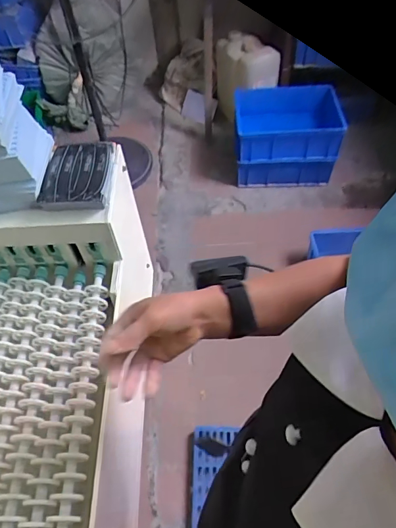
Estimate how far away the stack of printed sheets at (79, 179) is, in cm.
69.2
